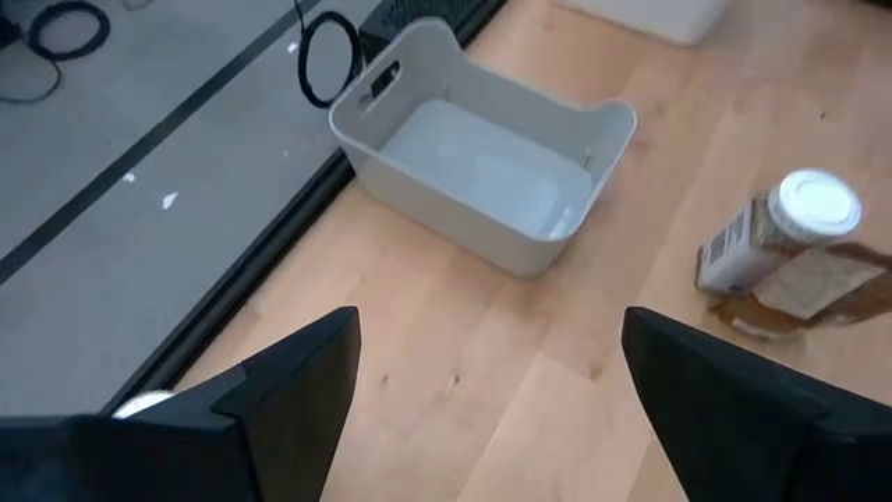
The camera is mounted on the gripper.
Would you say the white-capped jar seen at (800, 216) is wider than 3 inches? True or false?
False

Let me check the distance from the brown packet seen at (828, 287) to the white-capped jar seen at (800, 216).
1.9 inches

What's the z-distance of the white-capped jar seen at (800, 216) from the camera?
10.0 inches

